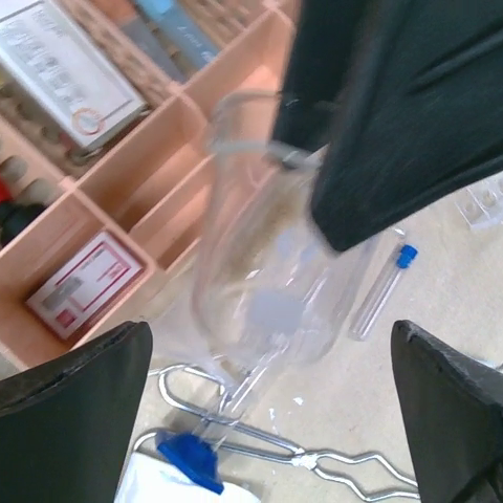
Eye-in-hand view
In the camera view, is neither 'the gripper is left of the test tube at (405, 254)' nor 'the test tube is right of the gripper' false?
=> yes
For the test tube to switch to the other side of the gripper, must it move right or left in the camera's view?
=> left
Would cropping away the right half of the photo leave the part of the orange slotted plastic organiser at (130, 193) in it?
=> yes
If the robot shifts sideways to the camera's right, does it go away from or toward the orange slotted plastic organiser at (130, 193)?
=> away from
